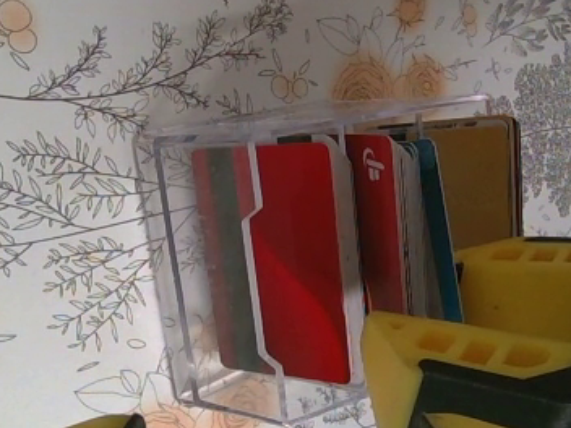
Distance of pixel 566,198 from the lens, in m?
0.410m.
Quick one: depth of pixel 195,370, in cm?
24.7cm.
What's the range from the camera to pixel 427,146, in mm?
196mm.
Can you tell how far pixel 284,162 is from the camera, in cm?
20.8cm.
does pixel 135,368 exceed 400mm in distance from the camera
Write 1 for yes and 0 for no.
0
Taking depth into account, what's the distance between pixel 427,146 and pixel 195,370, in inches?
4.9in.
